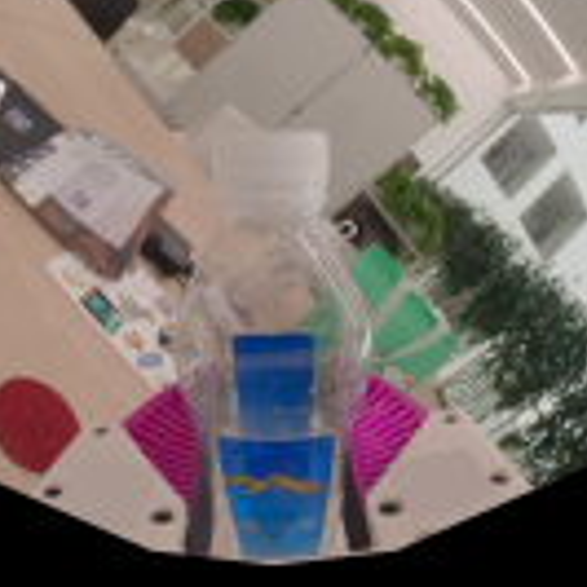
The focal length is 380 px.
(1) Checking: how far is the table at 112,103 from my camera right now? No need to be exact.
Solution: Roughly 72 centimeters from the viewpoint.
(2) Checking: how far is the spot at pixel 395,2 from my camera right now? No need to be exact.
Solution: Roughly 541 centimeters from the viewpoint.
(3) Checking: how far is the pink round dish at 33,425 from my camera right now? No need to be exact.
Solution: Roughly 26 centimeters from the viewpoint.
(4) Checking: how far is the spot at pixel 509,37 from my camera right now? No need to be exact.
Solution: Roughly 495 centimeters from the viewpoint.
(5) Checking: how far is the dark box at 15,121 from my camera right now? No need to be exact.
Solution: Roughly 40 centimeters from the viewpoint.
